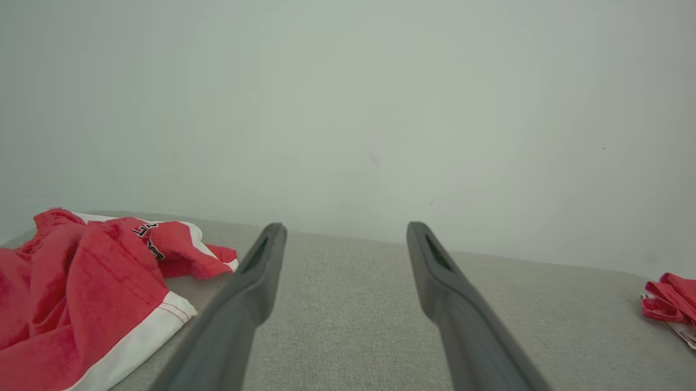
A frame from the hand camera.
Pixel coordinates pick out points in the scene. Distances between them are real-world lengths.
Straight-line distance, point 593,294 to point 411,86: 47.7 cm.
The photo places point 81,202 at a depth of 63.7 cm.
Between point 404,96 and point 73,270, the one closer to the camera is point 73,270.
